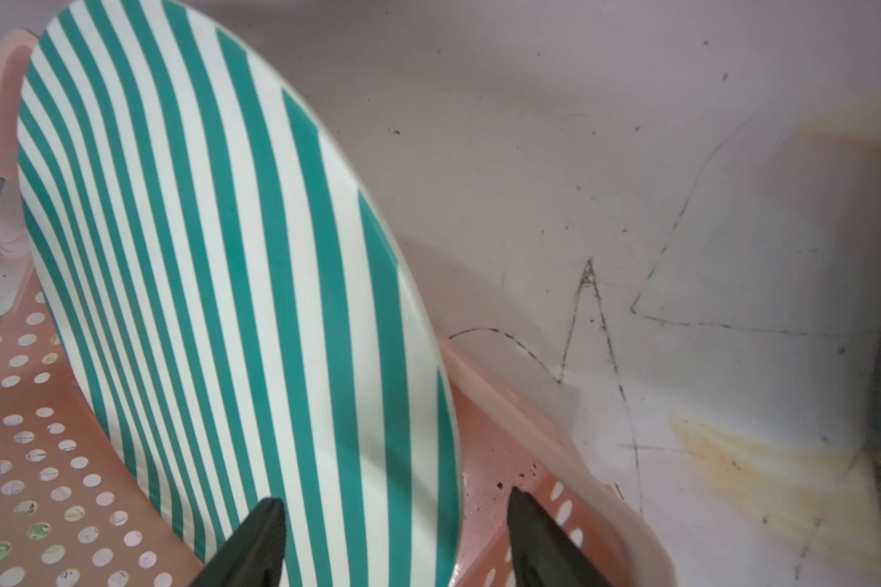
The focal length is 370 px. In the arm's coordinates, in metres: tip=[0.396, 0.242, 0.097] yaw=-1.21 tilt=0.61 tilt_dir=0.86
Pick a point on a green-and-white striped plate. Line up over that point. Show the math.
Green-and-white striped plate: pixel (245, 329)
Going straight down, the gripper lands at: (407, 496)
Error right in the picture ≈ -0.060 m
Error up in the picture ≈ 0.046 m
Picture right, in the arm's axes = (cos(yaw), sin(yaw)) = (cos(-1.21), sin(-1.21)) = (0.353, -0.936)
Picture up, in the arm's axes = (-sin(yaw), cos(yaw)) = (0.936, 0.353)
Move = error right * picture right + error up * picture up = -0.060 * (0.353, -0.936) + 0.046 * (0.936, 0.353) = (0.022, 0.072) m
Target = tip + move = (0.396, 0.242) + (0.022, 0.072) = (0.418, 0.314) m
Distance to move = sqrt(0.022^2 + 0.072^2) = 0.075 m
Lined up before moving (within 0.02 m)? 0.075 >= 0.02, so no
